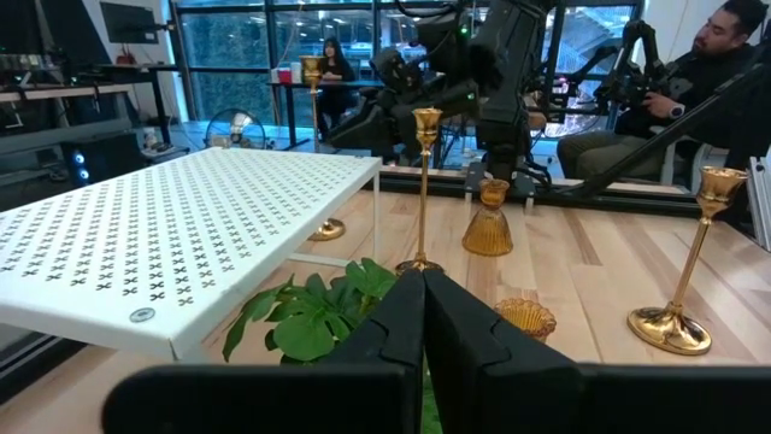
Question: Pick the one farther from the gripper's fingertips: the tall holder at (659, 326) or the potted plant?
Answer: the tall holder

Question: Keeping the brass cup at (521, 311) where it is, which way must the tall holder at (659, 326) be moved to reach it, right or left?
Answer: left

